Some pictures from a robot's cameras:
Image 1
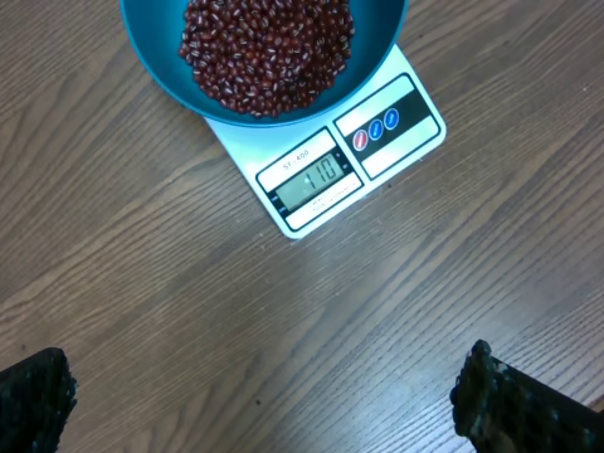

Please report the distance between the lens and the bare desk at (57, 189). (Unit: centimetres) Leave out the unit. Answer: 33.0
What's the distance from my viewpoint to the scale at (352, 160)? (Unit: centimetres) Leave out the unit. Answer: 32.5
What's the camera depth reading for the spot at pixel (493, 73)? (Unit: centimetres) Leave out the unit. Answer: 34.4
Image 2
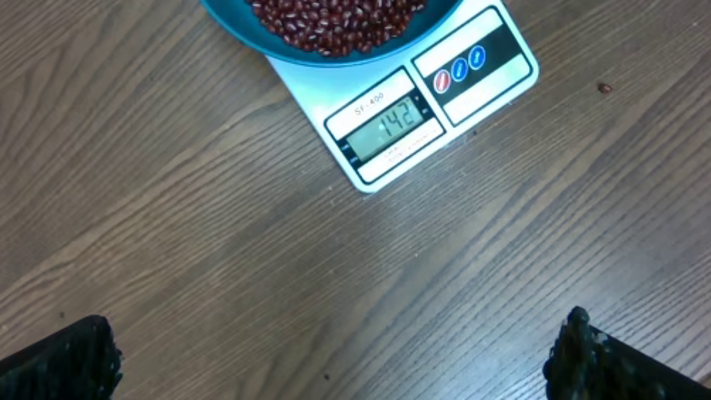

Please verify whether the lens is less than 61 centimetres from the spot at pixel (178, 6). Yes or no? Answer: Yes
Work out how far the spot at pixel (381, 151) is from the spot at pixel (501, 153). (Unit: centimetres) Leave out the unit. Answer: 9.1
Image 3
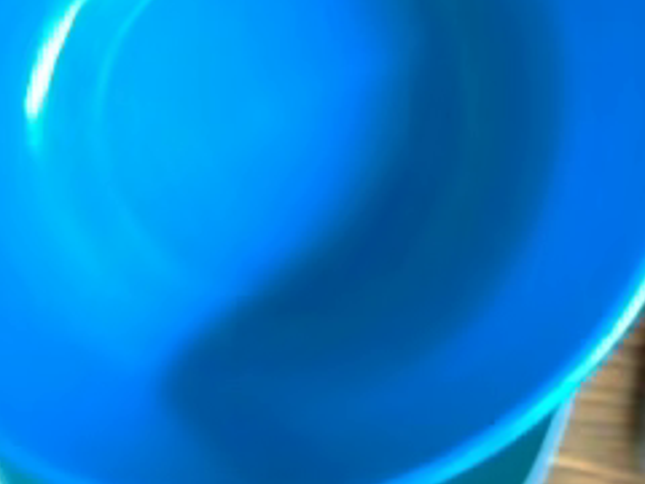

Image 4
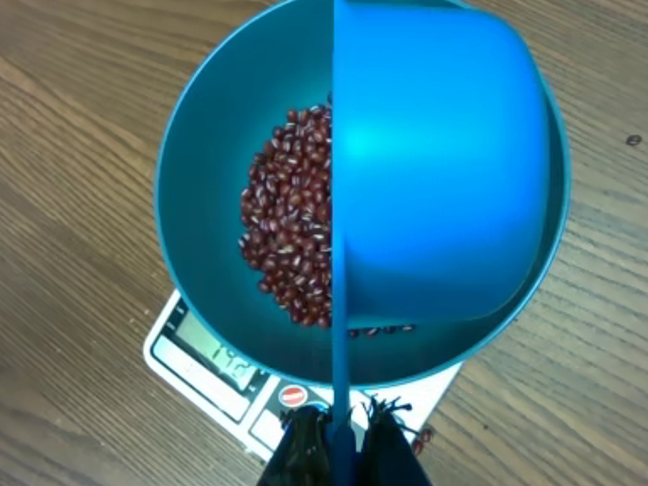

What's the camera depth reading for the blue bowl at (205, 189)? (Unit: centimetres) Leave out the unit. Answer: 26.3
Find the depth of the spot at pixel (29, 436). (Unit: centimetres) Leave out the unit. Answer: 34.4
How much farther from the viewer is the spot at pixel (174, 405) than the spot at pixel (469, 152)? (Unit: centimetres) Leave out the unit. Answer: 23.3
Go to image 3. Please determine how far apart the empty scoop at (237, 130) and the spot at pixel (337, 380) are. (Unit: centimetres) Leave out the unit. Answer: 3.7
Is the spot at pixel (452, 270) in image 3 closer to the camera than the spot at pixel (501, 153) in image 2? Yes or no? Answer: Yes
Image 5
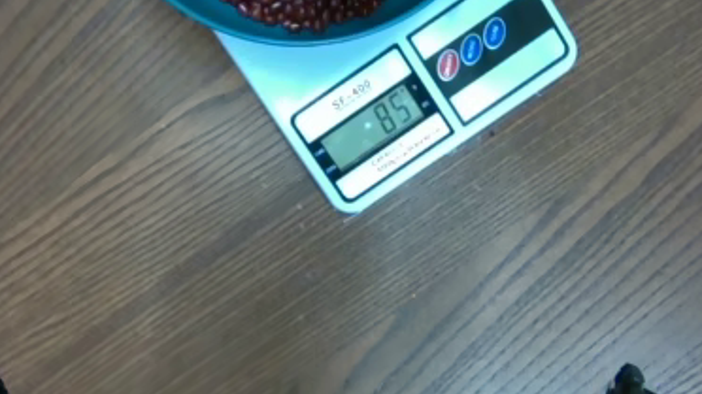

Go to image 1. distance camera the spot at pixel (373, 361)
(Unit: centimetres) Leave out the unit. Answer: 34.8
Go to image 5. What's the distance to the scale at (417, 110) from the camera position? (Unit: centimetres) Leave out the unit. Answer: 32.3
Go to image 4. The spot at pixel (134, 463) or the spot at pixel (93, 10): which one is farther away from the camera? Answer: spot at pixel (93, 10)
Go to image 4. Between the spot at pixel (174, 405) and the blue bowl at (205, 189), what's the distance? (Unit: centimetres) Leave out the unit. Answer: 13.9
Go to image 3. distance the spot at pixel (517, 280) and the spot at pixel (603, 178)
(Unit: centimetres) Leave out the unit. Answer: 1.6
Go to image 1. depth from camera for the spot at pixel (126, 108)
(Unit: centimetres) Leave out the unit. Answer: 33.1
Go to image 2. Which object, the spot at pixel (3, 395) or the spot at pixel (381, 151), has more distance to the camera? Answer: spot at pixel (381, 151)
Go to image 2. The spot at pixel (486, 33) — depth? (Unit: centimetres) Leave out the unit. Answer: 31.2
